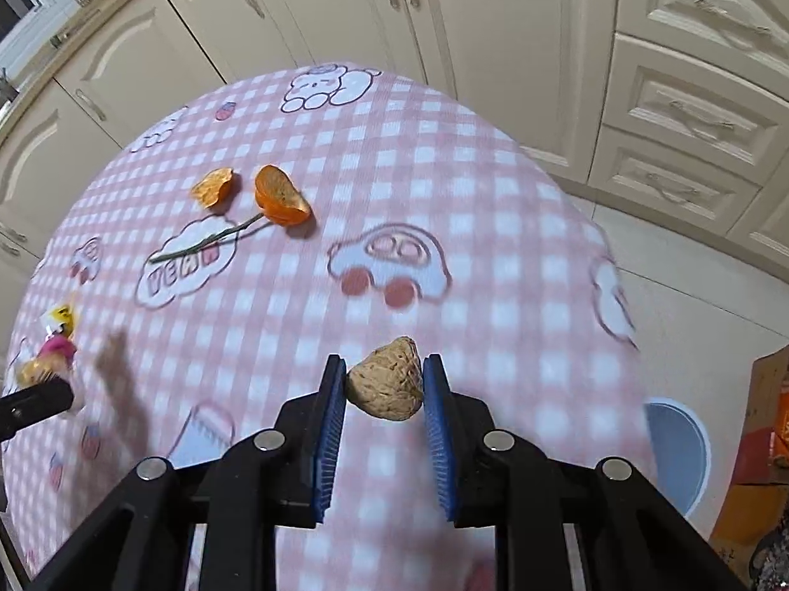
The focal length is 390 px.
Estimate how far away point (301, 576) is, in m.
0.141
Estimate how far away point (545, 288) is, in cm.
17.4
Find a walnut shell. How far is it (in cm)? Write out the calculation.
Location: (383, 383)
Edge pixels: (352, 404), (421, 368)
Size in pixels = √((421 - 352)² + (404 - 368)²) = 78 px
Real size ≈ 2.3 cm
Distance = focal length × real size / size in pixels = 390 × 2.3 / 78 = 11.5 cm
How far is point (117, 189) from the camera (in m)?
0.324
